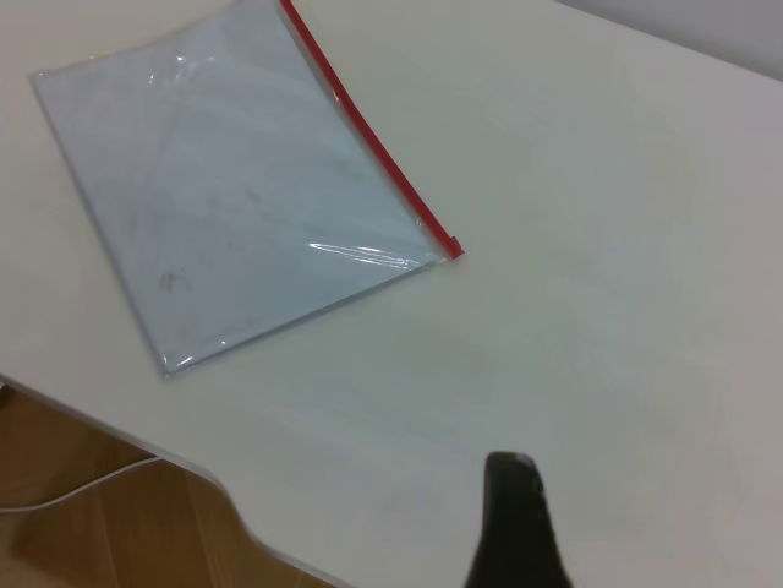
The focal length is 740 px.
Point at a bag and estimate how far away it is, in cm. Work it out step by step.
Position in the image: (231, 185)
Edge pixels: (97, 227), (363, 118)
Size in the image = √((363 − 97)² + (227 − 118)²) = 287 px
Actual size ≈ 23.4 cm
Depth = focal length × actual size / size in the image = 740 × 23.4 / 287 = 60.3 cm
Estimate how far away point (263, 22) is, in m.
0.695
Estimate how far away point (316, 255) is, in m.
0.564
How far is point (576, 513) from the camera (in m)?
0.476
